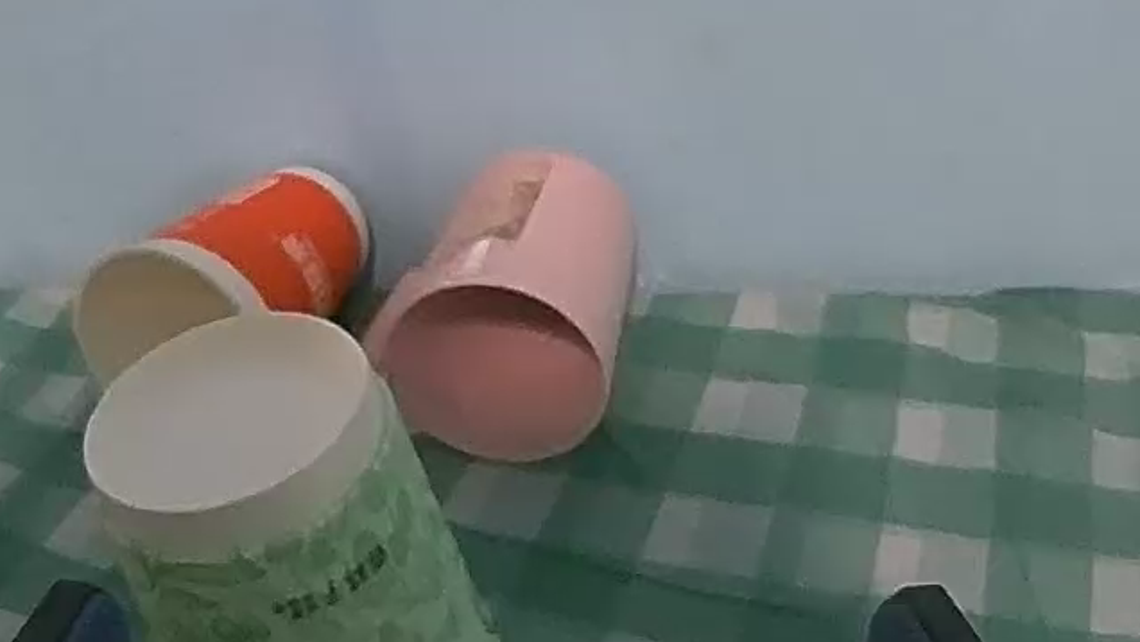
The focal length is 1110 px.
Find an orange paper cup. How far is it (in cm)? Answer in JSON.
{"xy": [289, 239], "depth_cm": 41.8}
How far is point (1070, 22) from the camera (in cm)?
34.3
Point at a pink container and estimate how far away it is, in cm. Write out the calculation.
Location: (499, 336)
Endpoints: (435, 437), (620, 187)
Apparent size = √((620 - 435)² + (437 - 187)²) = 311 px
Real size ≈ 11.5 cm
Depth = focal length · real size / apparent size = 1110 · 11.5 / 311 = 41.0 cm
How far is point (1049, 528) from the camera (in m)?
0.310
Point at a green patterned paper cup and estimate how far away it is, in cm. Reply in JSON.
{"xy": [278, 529], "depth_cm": 19.3}
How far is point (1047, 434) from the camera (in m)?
0.342
